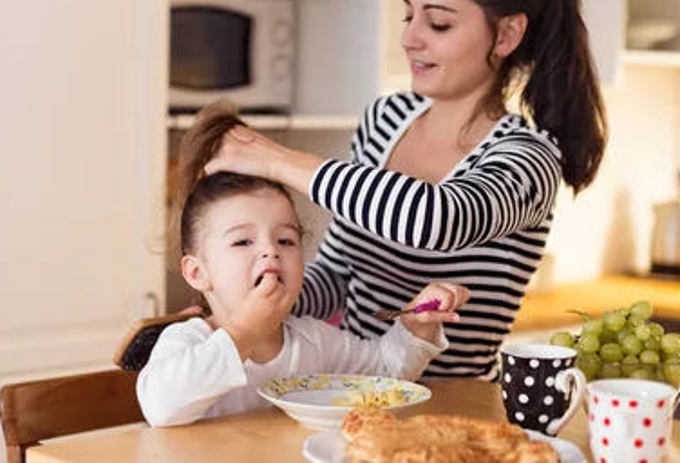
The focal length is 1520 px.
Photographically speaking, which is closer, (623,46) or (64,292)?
(64,292)

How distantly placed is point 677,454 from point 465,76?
76cm

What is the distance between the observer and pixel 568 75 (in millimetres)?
2252

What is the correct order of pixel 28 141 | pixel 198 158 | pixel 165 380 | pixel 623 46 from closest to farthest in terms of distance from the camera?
pixel 165 380 → pixel 198 158 → pixel 28 141 → pixel 623 46

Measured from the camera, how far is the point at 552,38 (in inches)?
89.6

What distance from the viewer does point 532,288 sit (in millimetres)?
4185

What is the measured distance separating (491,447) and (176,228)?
709mm

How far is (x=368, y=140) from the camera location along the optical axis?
2.45m

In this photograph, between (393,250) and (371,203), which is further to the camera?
(393,250)

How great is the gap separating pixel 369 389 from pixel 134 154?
1.42 meters

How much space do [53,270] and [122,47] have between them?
0.48 m

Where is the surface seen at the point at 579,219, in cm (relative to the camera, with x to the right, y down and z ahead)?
(70, -3, 443)

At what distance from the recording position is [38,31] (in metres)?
2.96

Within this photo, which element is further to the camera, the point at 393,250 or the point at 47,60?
the point at 47,60

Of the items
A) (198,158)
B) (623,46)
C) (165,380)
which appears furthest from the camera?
(623,46)

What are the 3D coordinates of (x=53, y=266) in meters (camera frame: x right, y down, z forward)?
(-0.57, 0.07, 3.03)

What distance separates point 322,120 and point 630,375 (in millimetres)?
1962

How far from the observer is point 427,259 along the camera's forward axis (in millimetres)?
2277

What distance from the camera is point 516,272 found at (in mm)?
2284

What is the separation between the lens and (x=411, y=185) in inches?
76.3

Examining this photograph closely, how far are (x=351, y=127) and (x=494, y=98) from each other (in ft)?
4.56

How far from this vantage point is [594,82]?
2.28m

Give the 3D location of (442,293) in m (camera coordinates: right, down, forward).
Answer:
(0.13, 0.08, 1.94)
